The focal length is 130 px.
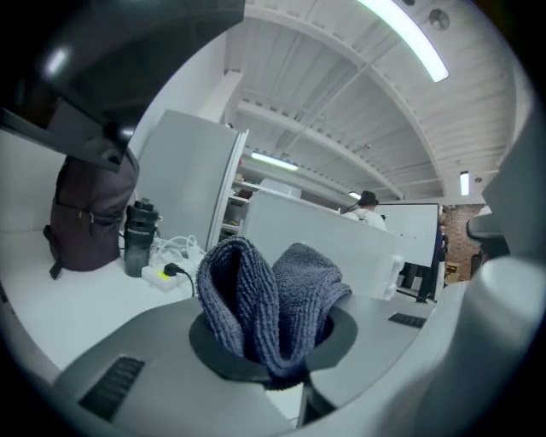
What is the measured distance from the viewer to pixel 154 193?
0.552 metres

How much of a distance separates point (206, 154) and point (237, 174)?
9.082 ft

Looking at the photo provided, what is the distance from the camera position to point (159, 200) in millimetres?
566

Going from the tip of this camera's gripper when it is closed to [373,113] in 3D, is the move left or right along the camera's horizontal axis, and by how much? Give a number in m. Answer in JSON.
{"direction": "right", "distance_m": 1.596}

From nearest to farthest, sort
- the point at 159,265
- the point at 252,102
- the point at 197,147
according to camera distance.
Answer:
the point at 159,265, the point at 197,147, the point at 252,102

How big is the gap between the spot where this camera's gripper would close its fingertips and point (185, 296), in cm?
28.6

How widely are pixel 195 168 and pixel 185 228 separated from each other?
341mm

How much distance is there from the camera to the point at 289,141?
2768mm

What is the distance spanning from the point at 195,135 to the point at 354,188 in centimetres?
524.8

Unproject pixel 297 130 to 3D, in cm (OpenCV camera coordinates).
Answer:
(47.9, -164.7, 214.0)

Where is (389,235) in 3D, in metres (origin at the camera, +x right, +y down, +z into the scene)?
(0.294, 0.045, 0.255)

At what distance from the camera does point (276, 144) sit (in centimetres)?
305.1

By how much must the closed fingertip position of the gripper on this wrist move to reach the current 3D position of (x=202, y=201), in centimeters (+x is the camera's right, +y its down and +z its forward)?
(-39.9, -14.5, 56.3)

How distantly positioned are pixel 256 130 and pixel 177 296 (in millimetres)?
3237

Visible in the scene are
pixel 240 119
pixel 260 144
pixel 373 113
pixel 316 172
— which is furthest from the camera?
pixel 316 172

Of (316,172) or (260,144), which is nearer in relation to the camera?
(260,144)

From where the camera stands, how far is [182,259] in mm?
361

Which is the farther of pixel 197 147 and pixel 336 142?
pixel 336 142

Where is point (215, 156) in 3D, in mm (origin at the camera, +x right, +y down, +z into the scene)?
(-331, -355, 679)

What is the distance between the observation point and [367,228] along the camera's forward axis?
0.769 ft

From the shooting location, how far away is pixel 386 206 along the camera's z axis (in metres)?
1.816

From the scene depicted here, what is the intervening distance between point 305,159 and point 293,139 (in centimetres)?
96.9

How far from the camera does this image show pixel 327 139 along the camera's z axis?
91.30 inches

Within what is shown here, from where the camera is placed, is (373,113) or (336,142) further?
(336,142)

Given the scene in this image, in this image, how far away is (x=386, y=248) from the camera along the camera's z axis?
0.253 m

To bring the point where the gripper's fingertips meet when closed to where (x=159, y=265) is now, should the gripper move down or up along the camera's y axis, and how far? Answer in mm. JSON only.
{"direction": "down", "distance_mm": 80}

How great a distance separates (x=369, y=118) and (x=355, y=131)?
16.95 inches
